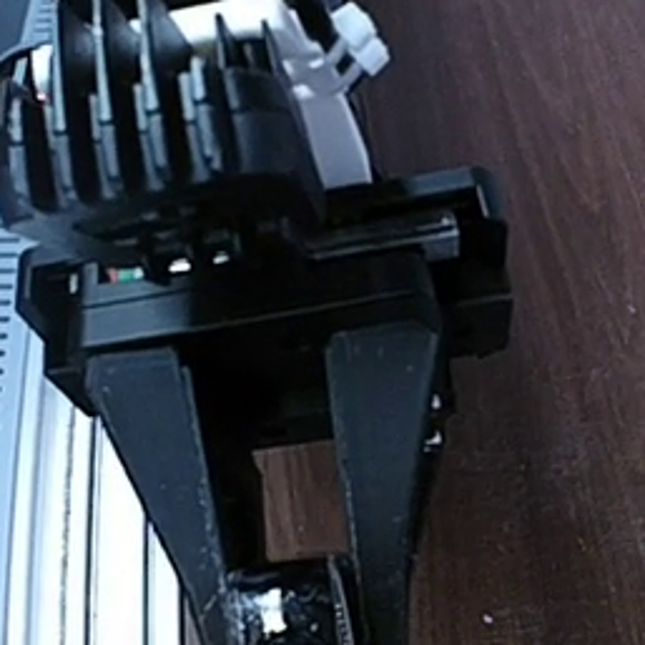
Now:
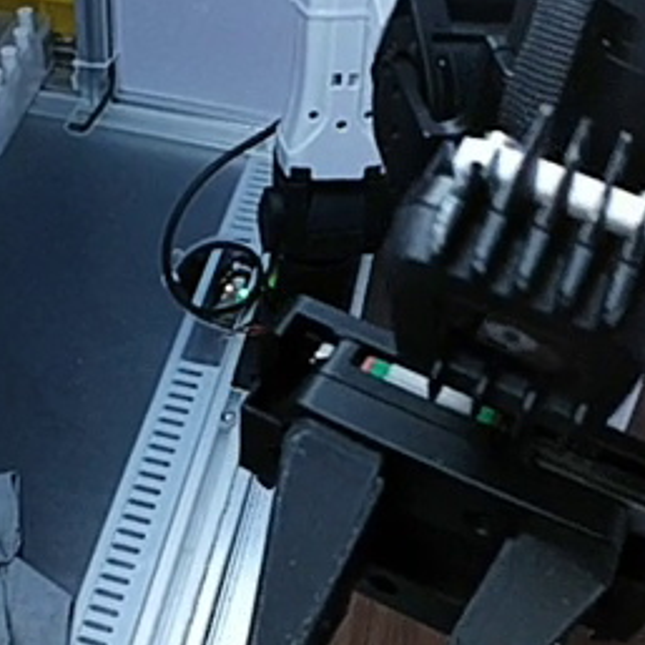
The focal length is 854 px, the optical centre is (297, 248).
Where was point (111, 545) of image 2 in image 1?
out of view
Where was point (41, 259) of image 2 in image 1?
out of view
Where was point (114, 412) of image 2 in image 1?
out of view
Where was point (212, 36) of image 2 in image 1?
out of view
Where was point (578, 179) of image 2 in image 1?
moved
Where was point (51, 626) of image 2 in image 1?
out of view
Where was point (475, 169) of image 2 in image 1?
moved
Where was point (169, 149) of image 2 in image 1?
out of view
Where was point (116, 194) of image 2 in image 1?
out of view
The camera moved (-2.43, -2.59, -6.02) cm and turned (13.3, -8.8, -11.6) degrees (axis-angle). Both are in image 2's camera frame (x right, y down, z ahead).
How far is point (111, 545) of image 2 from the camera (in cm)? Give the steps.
Same point in image 1: out of view, so can't triangulate
Estimated depth ≈ 50.0 cm
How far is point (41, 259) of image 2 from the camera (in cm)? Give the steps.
Same point in image 1: out of view, so can't triangulate
Estimated depth ≈ 66.4 cm
